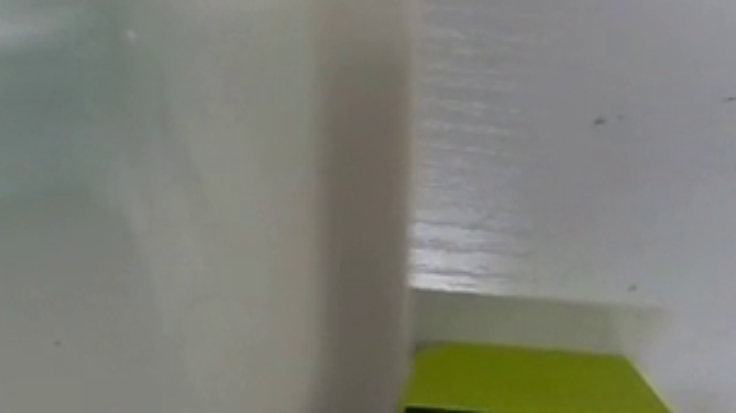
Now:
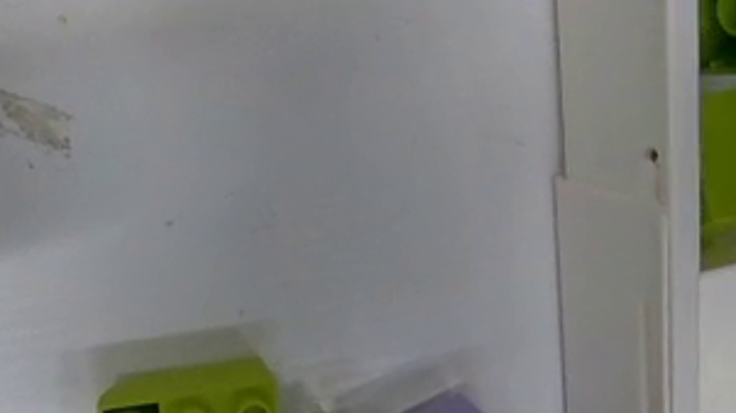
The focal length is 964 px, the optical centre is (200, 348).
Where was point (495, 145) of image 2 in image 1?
out of view
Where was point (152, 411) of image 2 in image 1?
out of view
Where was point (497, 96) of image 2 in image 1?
out of view
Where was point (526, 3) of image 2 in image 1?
out of view
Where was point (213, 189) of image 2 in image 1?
[695, 83]
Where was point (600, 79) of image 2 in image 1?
out of view
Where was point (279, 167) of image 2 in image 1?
out of view
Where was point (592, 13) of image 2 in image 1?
out of view
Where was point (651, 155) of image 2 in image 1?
out of view
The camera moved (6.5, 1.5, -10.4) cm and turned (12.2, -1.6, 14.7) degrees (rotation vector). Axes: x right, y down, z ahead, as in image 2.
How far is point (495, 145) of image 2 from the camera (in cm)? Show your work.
Match in image 1: out of view, so can't triangulate
Depth ≈ 26.0 cm
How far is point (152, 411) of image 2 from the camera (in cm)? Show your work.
Match in image 1: out of view, so can't triangulate
Depth ≈ 25.1 cm
